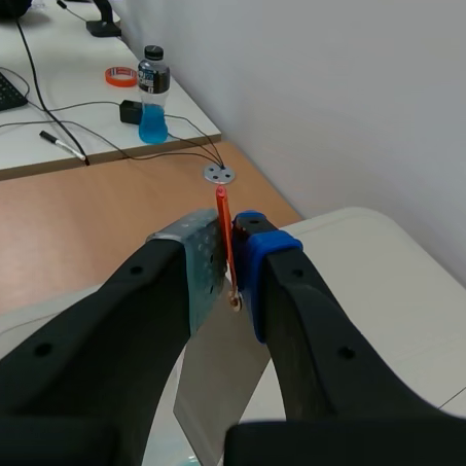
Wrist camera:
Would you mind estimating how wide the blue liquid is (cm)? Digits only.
6.0

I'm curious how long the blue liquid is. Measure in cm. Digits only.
9.0

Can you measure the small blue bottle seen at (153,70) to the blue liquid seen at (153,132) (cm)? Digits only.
16.3

